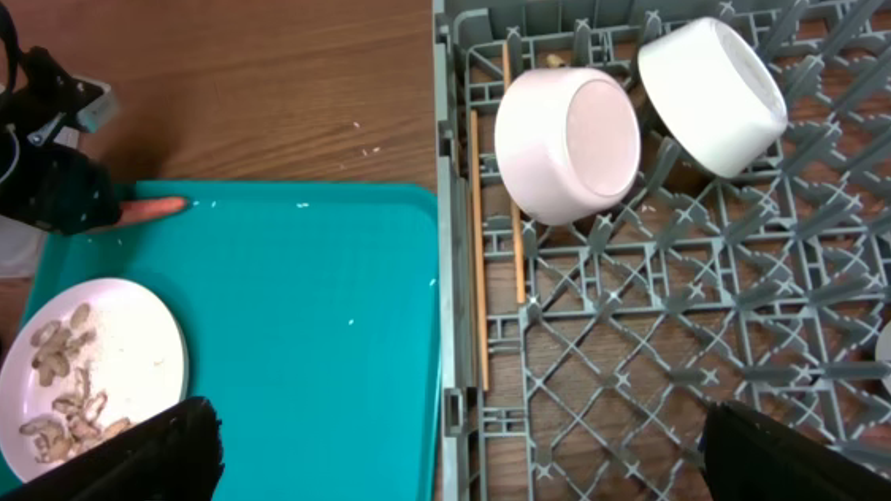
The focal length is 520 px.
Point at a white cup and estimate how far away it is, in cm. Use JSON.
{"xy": [566, 127], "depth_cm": 33.3}
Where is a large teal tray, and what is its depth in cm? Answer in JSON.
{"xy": [287, 270], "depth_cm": 47.4}
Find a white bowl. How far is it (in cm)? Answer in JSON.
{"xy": [137, 354], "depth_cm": 46.6}
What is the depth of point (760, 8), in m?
0.445
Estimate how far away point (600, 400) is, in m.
0.395
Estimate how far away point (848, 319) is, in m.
0.365
